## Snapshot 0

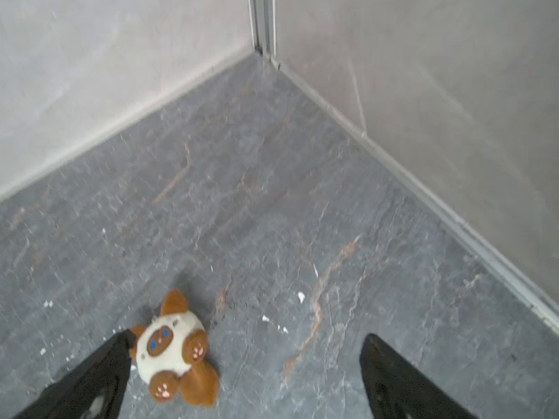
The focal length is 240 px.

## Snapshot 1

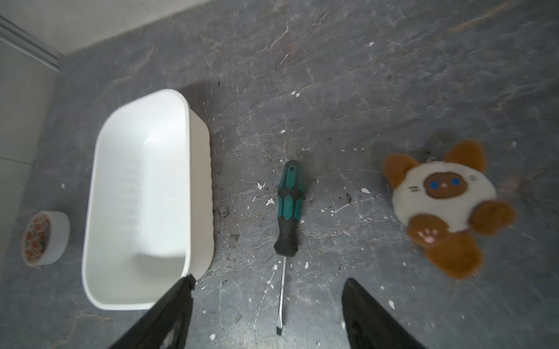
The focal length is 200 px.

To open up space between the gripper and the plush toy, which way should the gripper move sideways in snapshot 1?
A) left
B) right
A)
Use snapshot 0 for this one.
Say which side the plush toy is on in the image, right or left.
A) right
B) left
B)
